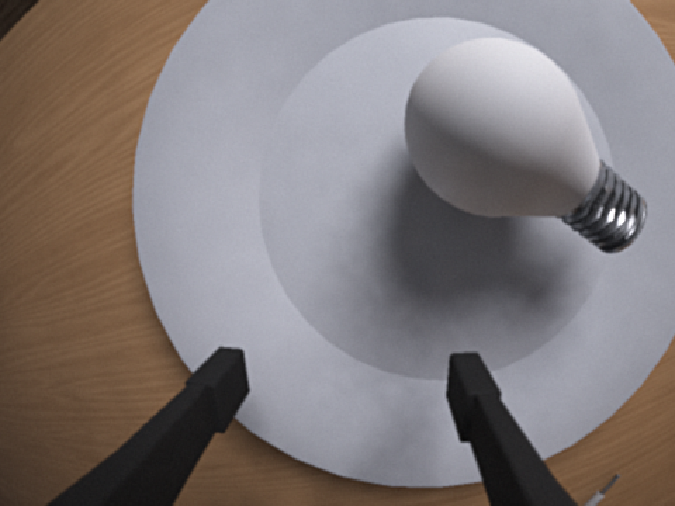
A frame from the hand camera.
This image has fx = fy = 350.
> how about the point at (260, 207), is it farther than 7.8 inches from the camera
No.
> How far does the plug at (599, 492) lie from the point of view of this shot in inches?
About 5.6 inches.
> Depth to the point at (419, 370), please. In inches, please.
About 5.6 inches.
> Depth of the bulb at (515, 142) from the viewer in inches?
About 2.8 inches.
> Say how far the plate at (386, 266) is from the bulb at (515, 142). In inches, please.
About 2.9 inches.
